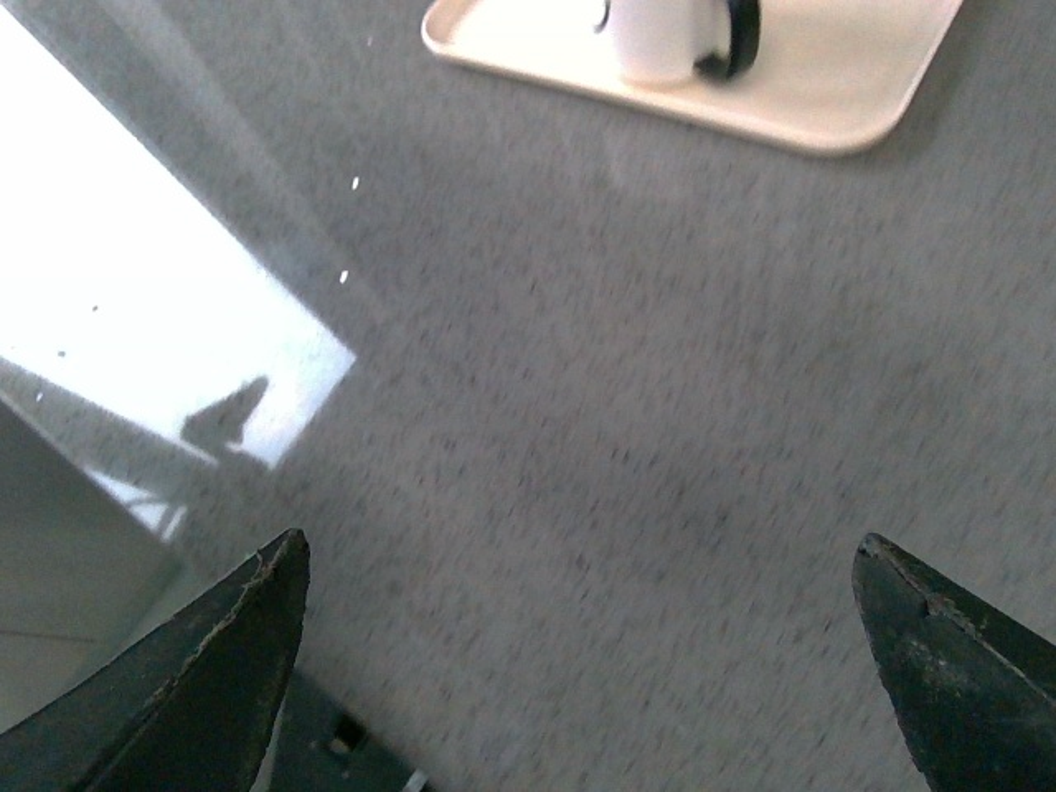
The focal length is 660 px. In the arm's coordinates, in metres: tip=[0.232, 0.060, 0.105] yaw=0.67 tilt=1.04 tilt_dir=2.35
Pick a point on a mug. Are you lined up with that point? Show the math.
Mug: pixel (665, 40)
Going straight down, the gripper lands at: (626, 682)
Error right in the image ≈ 0.041 m
Error up in the image ≈ 0.313 m
Image right, in the arm's axes = (cos(yaw), sin(yaw)) = (cos(0.67), sin(0.67)) = (0.784, 0.621)
Image up, in the arm's axes = (-sin(yaw), cos(yaw)) = (-0.621, 0.784)
Move = error right · image right + error up · image up = 0.041 · (0.784, 0.621) + 0.313 · (-0.621, 0.784) = (-0.162, 0.271) m
Target = tip + move = (0.232, 0.060) + (-0.162, 0.271) = (0.070, 0.331) m
Distance to move = √((-0.162)² + 0.271²) = 0.316 m
Lined up (within 0.02 m)? 0.316 ≥ 0.02, so no
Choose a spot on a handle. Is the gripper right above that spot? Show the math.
Handle: pixel (716, 65)
Going straight down, the gripper lands at: (626, 682)
Error right in the image ≈ 0.068 m
Error up in the image ≈ 0.307 m
Image right, in the arm's axes = (cos(yaw), sin(yaw)) = (cos(0.67), sin(0.67)) = (0.784, 0.621)
Image up, in the arm's axes = (-sin(yaw), cos(yaw)) = (-0.621, 0.784)
Move = error right · image right + error up · image up = 0.068 · (0.784, 0.621) + 0.307 · (-0.621, 0.784) = (-0.137, 0.283) m
Target = tip + move = (0.232, 0.060) + (-0.137, 0.283) = (0.095, 0.343) m
Distance to move = √((-0.137)² + 0.283²) = 0.314 m
Lined up (within 0.02 m)? 0.314 ≥ 0.02, so no
